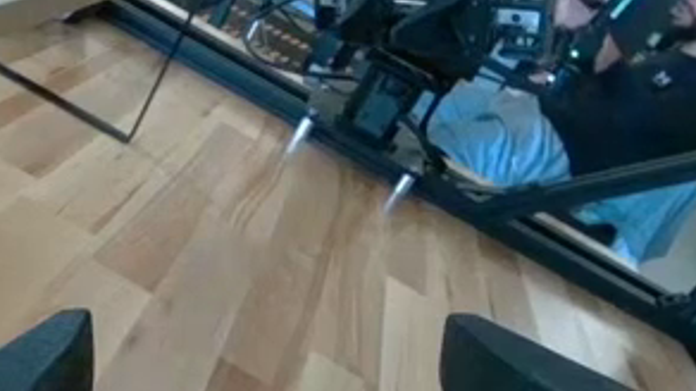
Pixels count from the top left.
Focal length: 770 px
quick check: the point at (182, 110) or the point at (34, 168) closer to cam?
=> point at (34, 168)
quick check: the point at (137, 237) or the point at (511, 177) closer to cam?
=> point at (137, 237)
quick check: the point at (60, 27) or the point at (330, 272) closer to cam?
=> point at (330, 272)
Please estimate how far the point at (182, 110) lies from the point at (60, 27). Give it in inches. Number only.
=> 5.4
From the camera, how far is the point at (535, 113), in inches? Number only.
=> 29.9
